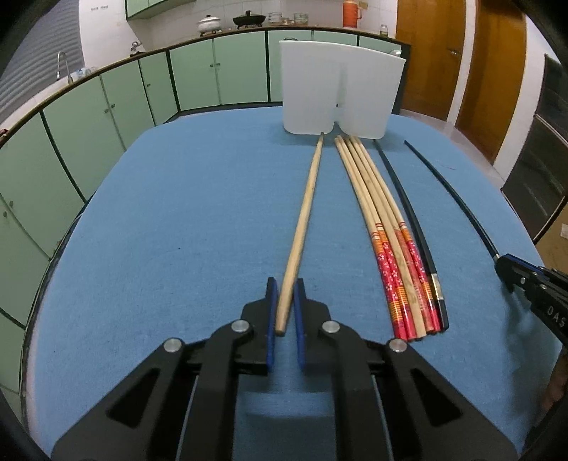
Subtracting the depth of the plain wooden chopstick @ column 302, row 220 from that of the white two-compartment holder @ column 337, row 96 gives 0.06 m.
The camera's distance to the surface at column 368, row 172 is greater than its distance to the surface at column 146, row 251 by 0.05 m.
Relative to the camera, the blue-clothed table @ column 178, row 213 sits at a depth of 0.18 m.
In this photo, of the surface at column 324, row 401 and the surface at column 107, row 270, the more distant one is the surface at column 107, row 270.
The estimated depth of the surface at column 236, row 219 from the camera is 0.17 m.
When the surface at column 250, row 74 and the surface at column 423, row 344 are compared by distance to the camera, the closer is the surface at column 423, row 344.
